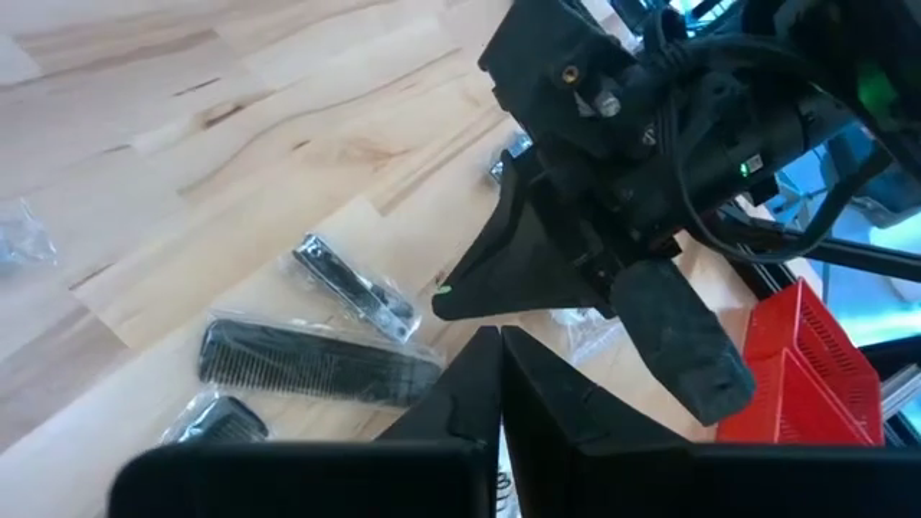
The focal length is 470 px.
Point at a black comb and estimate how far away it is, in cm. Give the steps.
Pixel: (256, 357)
Edges: (316, 394), (324, 337)
Apparent size = √((324 − 316)² + (394 − 337)²) = 58 px
True size ≈ 2.9 cm
Distance = focal length × true size ÷ apparent size = 470 × 2.9 ÷ 58 = 23.5 cm
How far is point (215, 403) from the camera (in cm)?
20.8
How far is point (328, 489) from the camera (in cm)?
3.4
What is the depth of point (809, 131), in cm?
15.7
